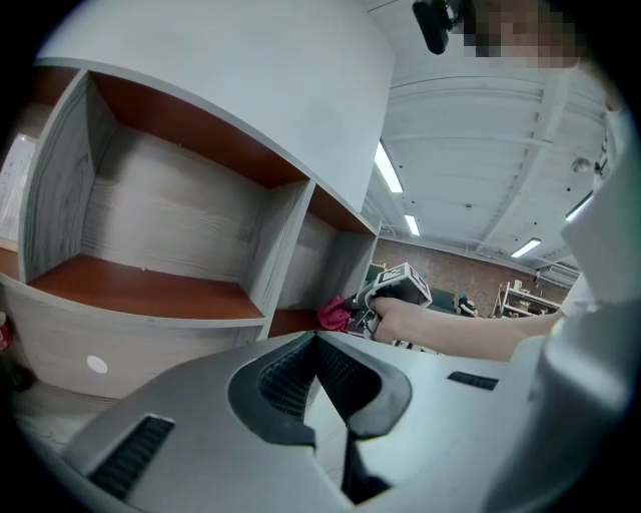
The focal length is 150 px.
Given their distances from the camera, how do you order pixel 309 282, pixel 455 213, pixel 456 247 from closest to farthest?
pixel 309 282, pixel 455 213, pixel 456 247

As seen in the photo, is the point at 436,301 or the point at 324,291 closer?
the point at 324,291

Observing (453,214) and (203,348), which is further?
(453,214)

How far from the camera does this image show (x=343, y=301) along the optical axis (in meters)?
0.37

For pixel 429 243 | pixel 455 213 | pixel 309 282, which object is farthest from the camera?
pixel 429 243

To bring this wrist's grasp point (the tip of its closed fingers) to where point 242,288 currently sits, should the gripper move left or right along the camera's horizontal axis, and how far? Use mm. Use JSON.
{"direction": "left", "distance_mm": 153}

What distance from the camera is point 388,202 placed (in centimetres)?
344.0

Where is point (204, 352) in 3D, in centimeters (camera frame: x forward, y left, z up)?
(24.1, 24.3, -20.6)

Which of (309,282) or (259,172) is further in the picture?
(309,282)

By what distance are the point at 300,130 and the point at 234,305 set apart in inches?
15.25

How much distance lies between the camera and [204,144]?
0.15 meters

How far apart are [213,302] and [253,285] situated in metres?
0.07

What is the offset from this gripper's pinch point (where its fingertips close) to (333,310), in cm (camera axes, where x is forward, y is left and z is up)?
(26.2, -2.7, -8.7)

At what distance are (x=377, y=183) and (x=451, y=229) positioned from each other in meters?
2.48

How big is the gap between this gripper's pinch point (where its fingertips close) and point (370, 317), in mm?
157

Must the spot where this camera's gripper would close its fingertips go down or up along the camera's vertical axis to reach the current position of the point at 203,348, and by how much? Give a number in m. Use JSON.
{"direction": "down", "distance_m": 0.141}

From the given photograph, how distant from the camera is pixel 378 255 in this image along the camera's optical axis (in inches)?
222.01

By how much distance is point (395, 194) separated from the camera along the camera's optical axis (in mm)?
2926

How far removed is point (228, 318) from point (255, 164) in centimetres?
21.3

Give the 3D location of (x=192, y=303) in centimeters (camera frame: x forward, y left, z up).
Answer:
(15.3, 16.1, -6.1)

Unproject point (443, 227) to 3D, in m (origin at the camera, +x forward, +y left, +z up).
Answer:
(3.368, -3.341, 0.742)

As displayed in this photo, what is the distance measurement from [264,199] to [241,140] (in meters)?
0.15

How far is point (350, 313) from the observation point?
0.33 metres

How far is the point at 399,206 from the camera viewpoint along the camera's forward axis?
324.7 cm

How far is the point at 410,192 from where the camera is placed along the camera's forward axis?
105.68 inches

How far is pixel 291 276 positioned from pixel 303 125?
14.88 inches

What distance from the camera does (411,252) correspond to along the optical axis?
4746mm
